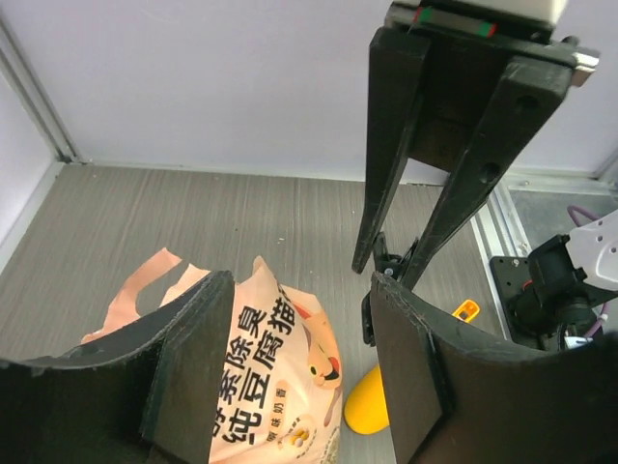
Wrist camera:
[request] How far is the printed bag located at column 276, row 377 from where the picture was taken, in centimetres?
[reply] About 32.1 centimetres
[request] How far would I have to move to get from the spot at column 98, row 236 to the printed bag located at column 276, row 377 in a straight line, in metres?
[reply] About 0.404 metres
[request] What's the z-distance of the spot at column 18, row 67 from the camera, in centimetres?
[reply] About 55.6 centimetres
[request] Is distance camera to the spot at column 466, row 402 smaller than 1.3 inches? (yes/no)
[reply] No
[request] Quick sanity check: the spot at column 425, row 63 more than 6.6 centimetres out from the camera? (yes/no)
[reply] Yes
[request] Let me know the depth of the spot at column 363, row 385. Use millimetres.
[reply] About 457 millimetres
